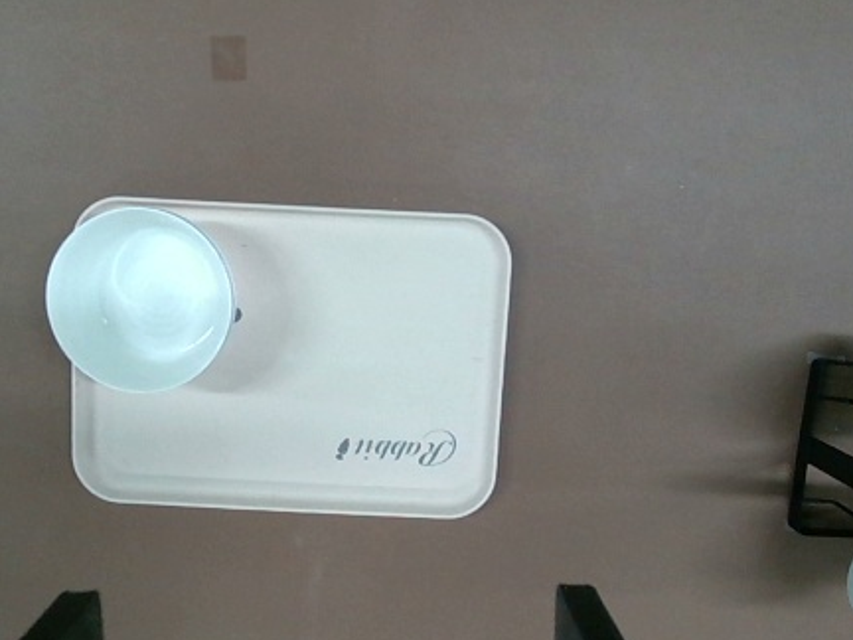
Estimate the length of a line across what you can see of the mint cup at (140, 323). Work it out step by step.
Physical span ≈ 12.0 cm
Edge pixels: (140, 208), (140, 392)
Apparent span = 392 - 208 = 184 px
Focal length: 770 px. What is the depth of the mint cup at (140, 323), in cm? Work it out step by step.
Depth = focal length × physical span / apparent span = 770 × 12.0 / 184 = 50.2 cm
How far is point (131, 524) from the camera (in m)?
0.568
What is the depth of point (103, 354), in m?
0.511
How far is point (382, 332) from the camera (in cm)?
54.9
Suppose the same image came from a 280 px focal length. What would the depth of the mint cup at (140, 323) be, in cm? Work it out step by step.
Depth = focal length × physical span / apparent span = 280 × 12.0 / 184 = 18.3 cm
